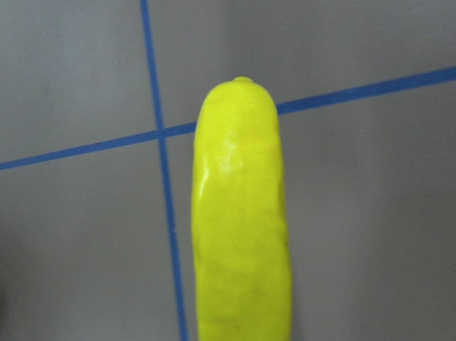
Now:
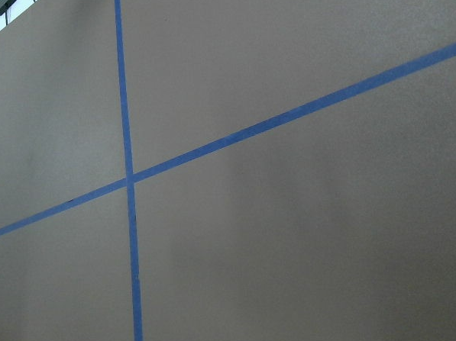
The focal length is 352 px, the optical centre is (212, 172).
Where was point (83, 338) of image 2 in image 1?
[78, 280]
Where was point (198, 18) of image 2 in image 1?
out of view
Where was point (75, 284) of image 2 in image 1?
[68, 234]
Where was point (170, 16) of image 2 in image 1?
out of view
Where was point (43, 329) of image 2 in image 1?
[41, 265]
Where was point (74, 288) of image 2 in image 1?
[67, 237]
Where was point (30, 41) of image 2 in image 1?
out of view
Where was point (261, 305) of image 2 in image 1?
hidden
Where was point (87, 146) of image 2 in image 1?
[72, 99]
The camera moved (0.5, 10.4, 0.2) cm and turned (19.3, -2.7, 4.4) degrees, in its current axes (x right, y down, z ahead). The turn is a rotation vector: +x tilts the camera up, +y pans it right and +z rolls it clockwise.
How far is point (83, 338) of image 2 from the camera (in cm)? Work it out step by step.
Match in image 1: (78, 280)
Lens distortion: small
Corrected for the turn = (78, 280) rotated by (-19.3, 2.7, -4.4) degrees = (88, 439)
Disparity in y = 439 − 338 = 101 px
Pixels from centre = 439 − 172 = 267 px
Depth = (focal length × move down − pixels from centre × move ahead) ÷ disparity = (352 × 10.4 − 267 × 0.2) ÷ 101 = (3660.8 − 53.4) ÷ 101 = 3607.4 ÷ 101 = 35.7 cm
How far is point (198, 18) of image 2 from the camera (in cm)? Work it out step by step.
Match in image 1: out of view, so can't triangulate
Estimated depth ≈ 39.4 cm
